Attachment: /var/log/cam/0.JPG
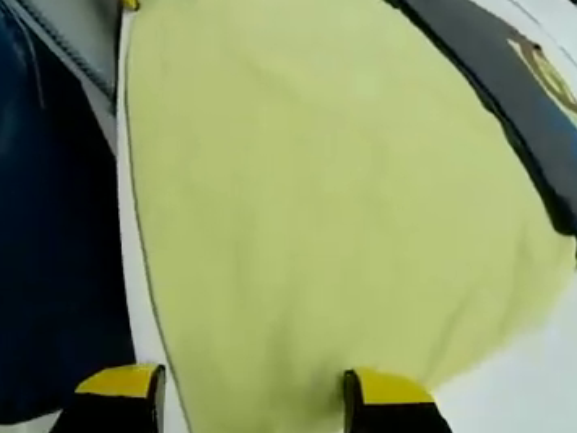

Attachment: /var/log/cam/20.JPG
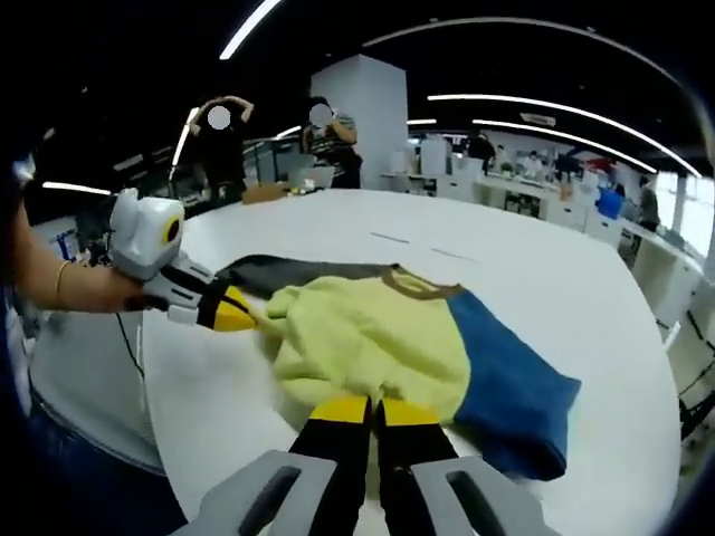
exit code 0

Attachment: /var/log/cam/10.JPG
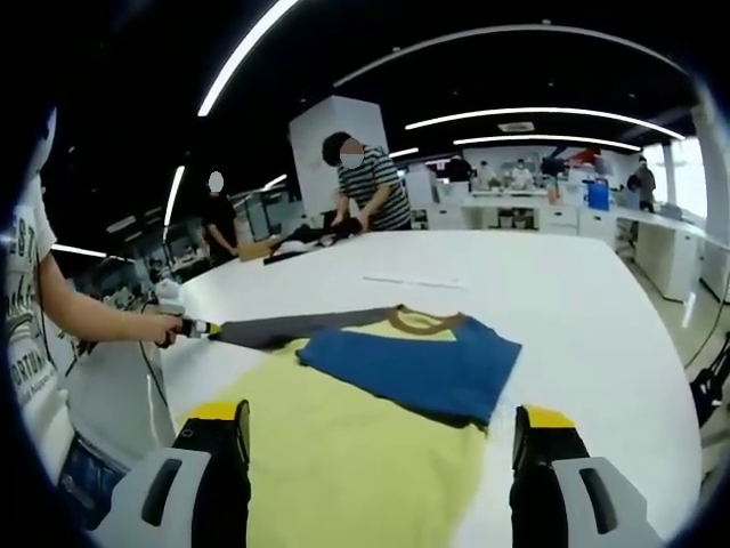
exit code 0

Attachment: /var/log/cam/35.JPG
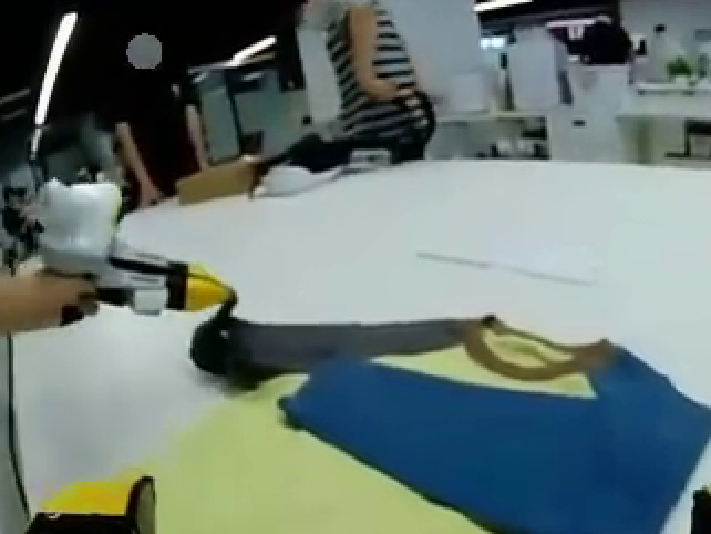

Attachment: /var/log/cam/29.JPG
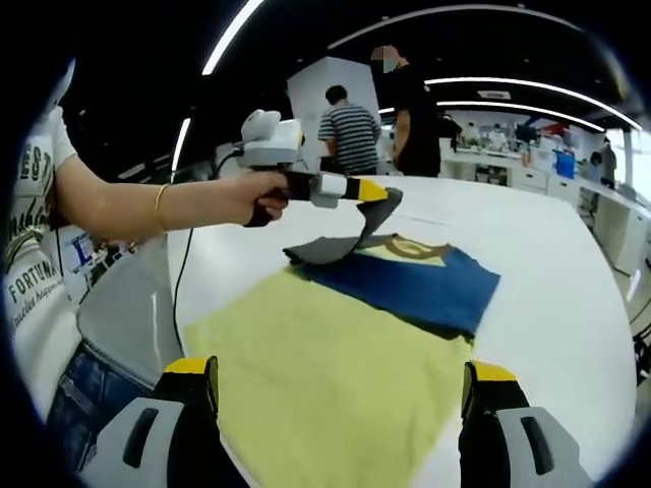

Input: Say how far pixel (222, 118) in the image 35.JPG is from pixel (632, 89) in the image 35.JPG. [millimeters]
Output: 4298 mm
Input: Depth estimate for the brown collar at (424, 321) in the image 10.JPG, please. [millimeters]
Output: 400 mm
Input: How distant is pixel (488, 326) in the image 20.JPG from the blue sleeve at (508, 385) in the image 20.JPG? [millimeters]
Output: 95 mm
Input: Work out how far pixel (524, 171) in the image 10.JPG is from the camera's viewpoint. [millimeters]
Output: 4369 mm
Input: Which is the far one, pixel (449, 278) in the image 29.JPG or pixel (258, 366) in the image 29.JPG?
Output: Pixel (449, 278) in the image 29.JPG
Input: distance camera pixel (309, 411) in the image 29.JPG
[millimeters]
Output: 168 mm
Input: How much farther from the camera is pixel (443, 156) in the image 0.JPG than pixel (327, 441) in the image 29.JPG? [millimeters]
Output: 47 mm
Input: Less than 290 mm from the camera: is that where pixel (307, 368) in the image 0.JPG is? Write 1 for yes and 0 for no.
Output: 1
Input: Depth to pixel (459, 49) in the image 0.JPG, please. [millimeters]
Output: 242 mm
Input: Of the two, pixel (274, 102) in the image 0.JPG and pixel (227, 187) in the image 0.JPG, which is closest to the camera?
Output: Pixel (227, 187) in the image 0.JPG
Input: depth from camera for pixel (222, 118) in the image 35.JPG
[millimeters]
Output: 5078 mm
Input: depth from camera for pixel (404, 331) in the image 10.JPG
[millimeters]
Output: 386 mm
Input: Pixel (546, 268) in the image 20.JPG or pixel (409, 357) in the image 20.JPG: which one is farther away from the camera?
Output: Pixel (546, 268) in the image 20.JPG
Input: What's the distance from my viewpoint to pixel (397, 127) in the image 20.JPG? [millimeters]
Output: 2976 mm
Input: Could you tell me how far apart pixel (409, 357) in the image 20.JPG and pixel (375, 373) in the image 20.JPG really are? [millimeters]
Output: 36 mm
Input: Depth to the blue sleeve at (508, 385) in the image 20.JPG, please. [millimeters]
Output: 180 mm
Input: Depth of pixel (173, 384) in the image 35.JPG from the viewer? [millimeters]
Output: 462 mm
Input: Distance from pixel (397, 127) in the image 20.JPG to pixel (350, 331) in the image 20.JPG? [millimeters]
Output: 3718 mm
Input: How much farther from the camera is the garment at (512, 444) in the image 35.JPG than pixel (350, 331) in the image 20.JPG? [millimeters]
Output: 55 mm
